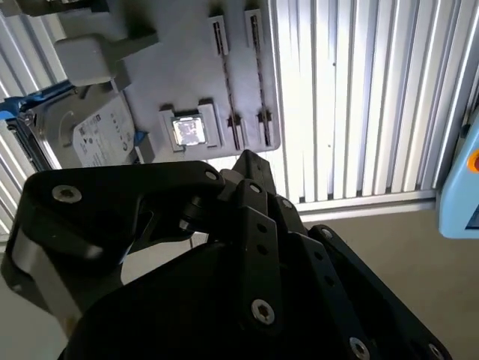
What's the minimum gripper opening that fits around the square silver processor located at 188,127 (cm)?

3.8 centimeters

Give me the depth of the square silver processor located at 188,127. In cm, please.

34.5 centimeters

